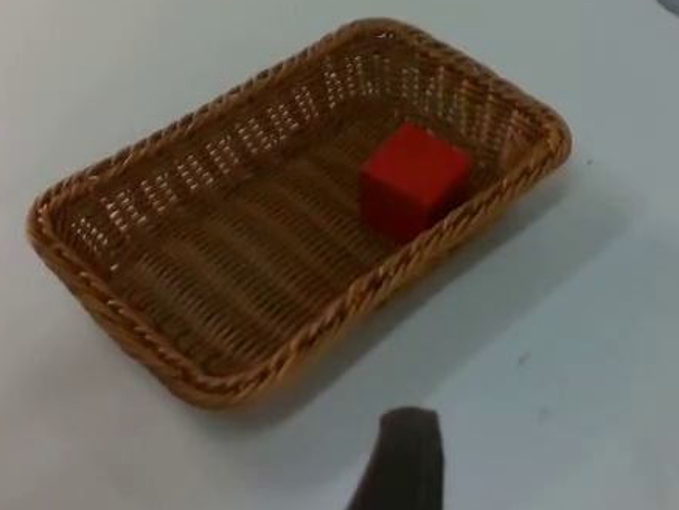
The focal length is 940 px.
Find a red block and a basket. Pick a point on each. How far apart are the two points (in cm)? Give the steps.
Red block: pixel (415, 181), depth ≈ 55.6 cm
Basket: pixel (215, 244), depth ≈ 59.3 cm
Gap across the image ≈ 13.0 cm
Depth gap = 59.3 - 55.6 = 3.7 cm
Total distance = sqrt(gap across the image^2 + depth gap^2) = sqrt(13.0^2 + 3.7^2) = 13.5 cm
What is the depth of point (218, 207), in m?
0.615
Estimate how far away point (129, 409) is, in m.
0.525
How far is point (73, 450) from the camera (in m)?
0.508
